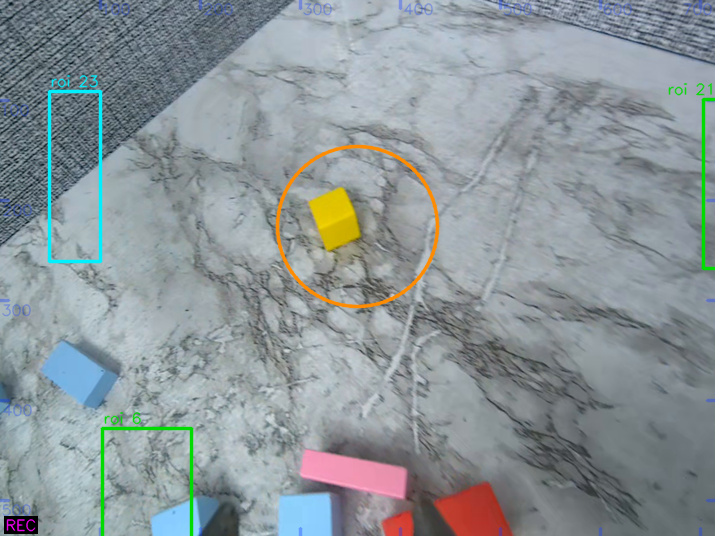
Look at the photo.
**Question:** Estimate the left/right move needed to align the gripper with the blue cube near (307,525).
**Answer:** Left by 11 mm.

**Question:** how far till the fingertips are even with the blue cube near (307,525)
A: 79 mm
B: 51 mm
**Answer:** A: 79 mm

